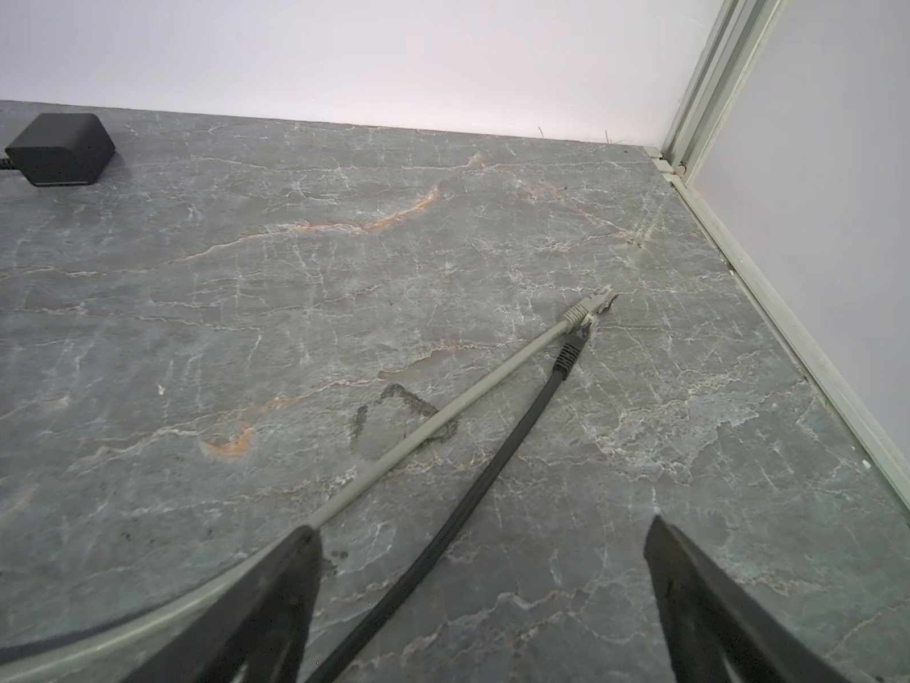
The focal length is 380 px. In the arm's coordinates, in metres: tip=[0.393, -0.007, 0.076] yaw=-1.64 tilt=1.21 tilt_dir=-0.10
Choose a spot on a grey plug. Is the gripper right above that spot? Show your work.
Grey plug: at (590, 308)
Where the gripper would land: (467, 598)
Error right in the picture ≈ 0.072 m
Error up in the picture ≈ 0.138 m
Picture right, in the arm's axes = (cos(yaw), sin(yaw)) = (cos(-1.64), sin(-1.64)) = (-0.069, -0.998)
Picture up, in the arm's axes = (-sin(yaw), cos(yaw)) = (0.998, -0.069)
Move = error right × picture right + error up × picture up = 0.072 × (-0.069, -0.998) + 0.138 × (0.998, -0.069) = (0.133, -0.081) m
Target = tip + move = (0.393, -0.007) + (0.133, -0.081) = (0.526, -0.088) m
Distance to move = √(0.133² + (-0.081)²) = 0.156 m
Lined up (within 0.02 m)? 0.156 ≥ 0.02, so no
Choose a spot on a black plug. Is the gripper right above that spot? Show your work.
Black plug: at (570, 354)
Where the gripper would land: (467, 598)
Error right in the picture ≈ 0.055 m
Error up in the picture ≈ 0.105 m
Picture right, in the arm's axes = (cos(yaw), sin(yaw)) = (cos(-1.64), sin(-1.64)) = (-0.069, -0.998)
Picture up, in the arm's axes = (-sin(yaw), cos(yaw)) = (0.998, -0.069)
Move = error right × picture right + error up × picture up = 0.055 × (-0.069, -0.998) + 0.105 × (0.998, -0.069) = (0.101, -0.062) m
Target = tip + move = (0.393, -0.007) + (0.101, -0.062) = (0.494, -0.069) m
Distance to move = √(0.101² + (-0.062)²) = 0.119 m
Lined up (within 0.02 m)? 0.119 ≥ 0.02, so no
